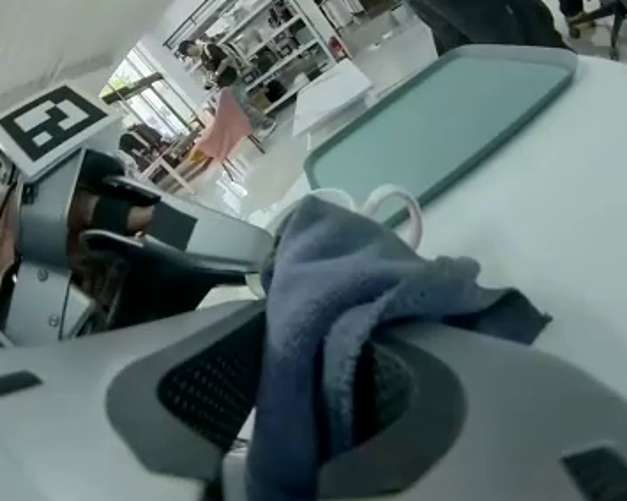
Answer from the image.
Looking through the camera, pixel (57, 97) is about 0.09 m away.
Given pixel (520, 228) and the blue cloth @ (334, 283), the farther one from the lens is pixel (520, 228).
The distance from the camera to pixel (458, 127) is 0.27 m.
